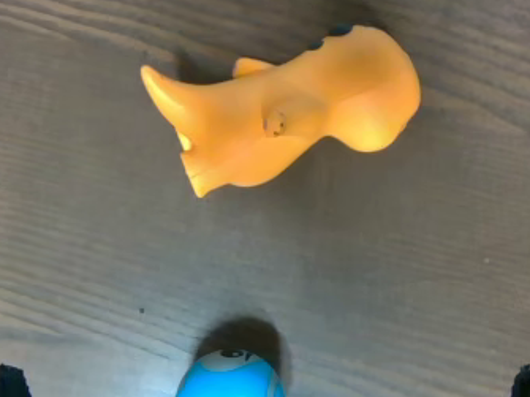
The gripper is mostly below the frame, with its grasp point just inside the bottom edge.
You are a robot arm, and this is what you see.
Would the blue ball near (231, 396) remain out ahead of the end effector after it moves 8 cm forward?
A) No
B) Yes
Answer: B) Yes
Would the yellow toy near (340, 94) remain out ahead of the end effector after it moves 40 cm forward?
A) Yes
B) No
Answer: B) No
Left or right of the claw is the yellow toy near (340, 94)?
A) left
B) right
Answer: B) right
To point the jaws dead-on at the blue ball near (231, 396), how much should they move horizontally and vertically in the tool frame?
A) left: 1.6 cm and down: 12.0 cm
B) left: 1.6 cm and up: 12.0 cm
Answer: A) left: 1.6 cm and down: 12.0 cm
